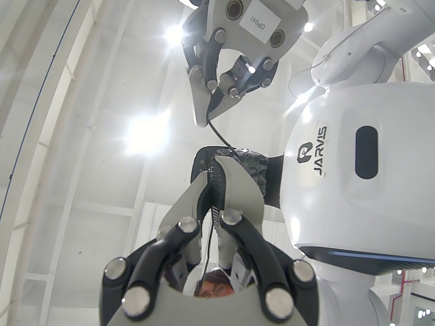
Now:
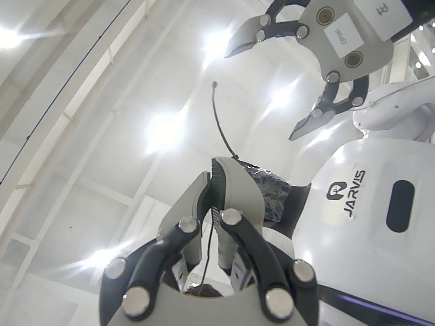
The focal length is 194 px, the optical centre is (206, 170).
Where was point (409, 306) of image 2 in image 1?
[397, 248]
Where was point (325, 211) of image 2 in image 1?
[299, 175]
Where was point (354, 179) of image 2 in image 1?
[318, 137]
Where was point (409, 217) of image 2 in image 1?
[377, 161]
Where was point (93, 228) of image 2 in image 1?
[102, 246]
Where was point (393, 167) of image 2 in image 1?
[352, 115]
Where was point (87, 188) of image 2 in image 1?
[85, 209]
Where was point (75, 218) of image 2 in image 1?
[82, 242]
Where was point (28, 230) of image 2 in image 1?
[39, 266]
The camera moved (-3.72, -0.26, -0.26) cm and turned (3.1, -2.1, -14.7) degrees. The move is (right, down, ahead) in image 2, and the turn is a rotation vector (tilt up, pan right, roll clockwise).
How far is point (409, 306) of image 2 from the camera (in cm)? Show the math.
In image 1: (397, 248)
Lens distortion: too large to triangulate
Depth by eye ≈ 20.3 cm
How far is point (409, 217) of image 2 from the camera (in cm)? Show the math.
In image 1: (377, 161)
Lens distortion: too large to triangulate
Depth by eye ≈ 22.6 cm
